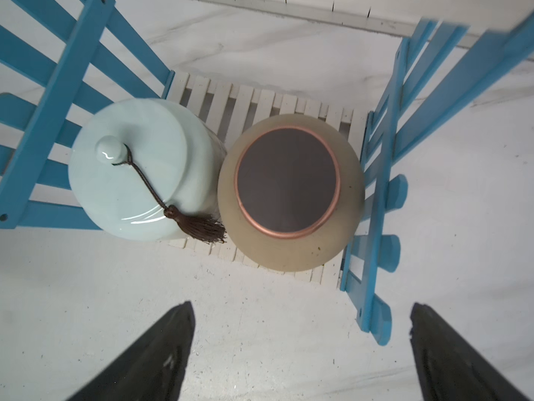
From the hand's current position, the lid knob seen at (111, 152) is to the left.
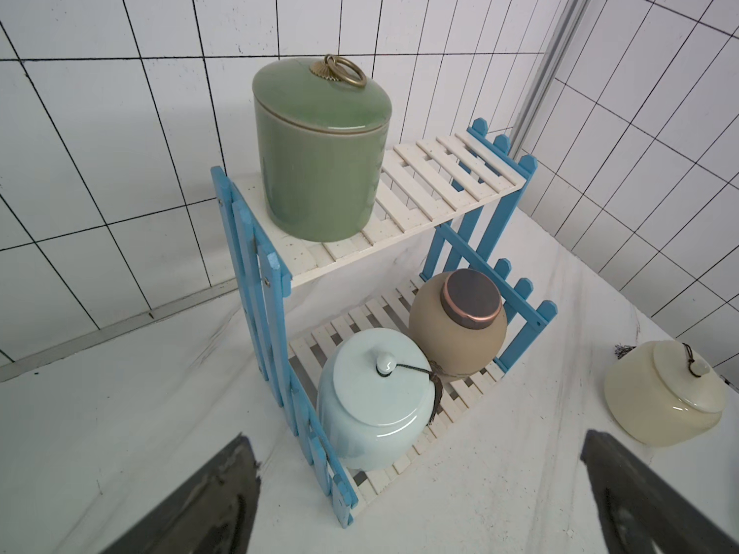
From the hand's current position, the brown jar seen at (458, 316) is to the right.
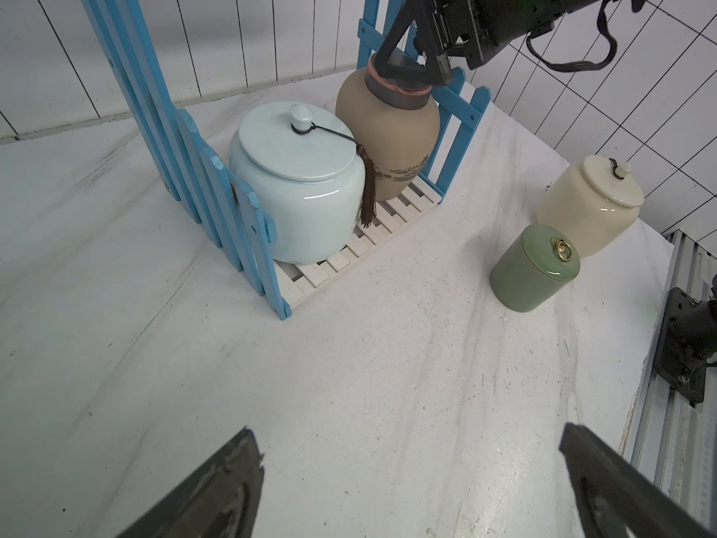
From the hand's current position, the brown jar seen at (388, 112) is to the left.
